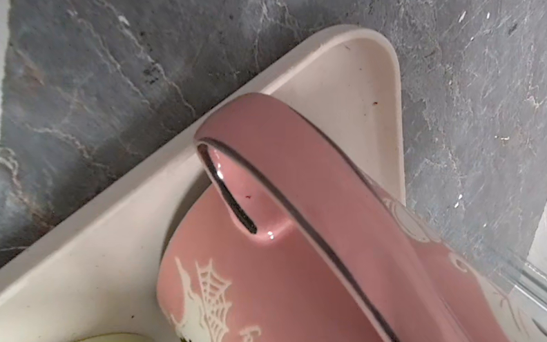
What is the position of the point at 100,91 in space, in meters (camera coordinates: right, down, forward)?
(-0.042, -0.019, 0.122)

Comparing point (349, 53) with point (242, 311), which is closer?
point (242, 311)

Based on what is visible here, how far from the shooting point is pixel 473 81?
25.6 centimetres

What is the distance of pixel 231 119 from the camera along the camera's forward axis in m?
0.123

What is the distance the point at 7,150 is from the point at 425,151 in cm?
20.9

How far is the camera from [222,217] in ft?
0.461

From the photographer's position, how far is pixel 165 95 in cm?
13.4

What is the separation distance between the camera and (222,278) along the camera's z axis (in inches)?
5.42

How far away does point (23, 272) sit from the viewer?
0.123 meters

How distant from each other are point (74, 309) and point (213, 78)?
0.259ft

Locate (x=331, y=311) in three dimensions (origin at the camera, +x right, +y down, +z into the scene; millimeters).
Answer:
(15, 33, 117)

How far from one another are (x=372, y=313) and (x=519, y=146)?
336 millimetres

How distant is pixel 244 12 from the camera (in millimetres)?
136

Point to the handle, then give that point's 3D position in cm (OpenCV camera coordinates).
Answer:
(312,205), at (1.0, 0.7, 11.0)

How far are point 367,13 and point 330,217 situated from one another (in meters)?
0.093

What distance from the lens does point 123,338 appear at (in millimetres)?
168

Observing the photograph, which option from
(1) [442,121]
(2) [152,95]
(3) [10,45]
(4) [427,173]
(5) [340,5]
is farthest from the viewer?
(4) [427,173]

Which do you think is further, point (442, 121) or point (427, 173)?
point (427, 173)
